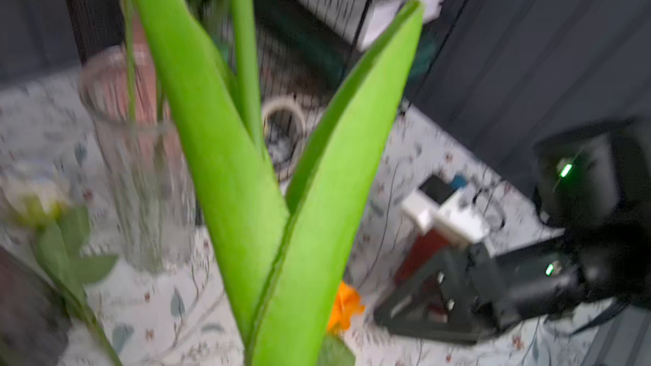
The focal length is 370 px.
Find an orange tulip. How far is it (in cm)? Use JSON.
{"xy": [347, 306], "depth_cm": 35.8}
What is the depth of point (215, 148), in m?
0.069
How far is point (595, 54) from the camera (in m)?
0.445
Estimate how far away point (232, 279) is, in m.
0.072
